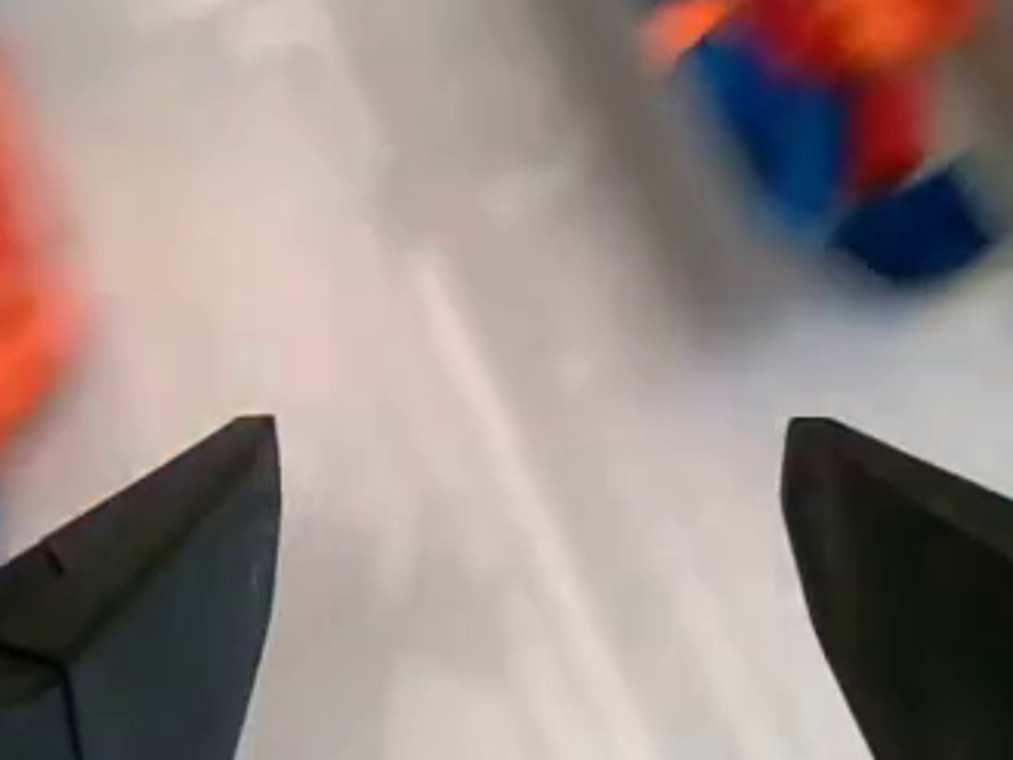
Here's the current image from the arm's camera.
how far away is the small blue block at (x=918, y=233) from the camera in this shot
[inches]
12.1
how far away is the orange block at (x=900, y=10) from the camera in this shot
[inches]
13.0
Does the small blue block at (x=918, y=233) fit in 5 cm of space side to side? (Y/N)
Y
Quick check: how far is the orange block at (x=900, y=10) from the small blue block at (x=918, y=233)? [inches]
3.1
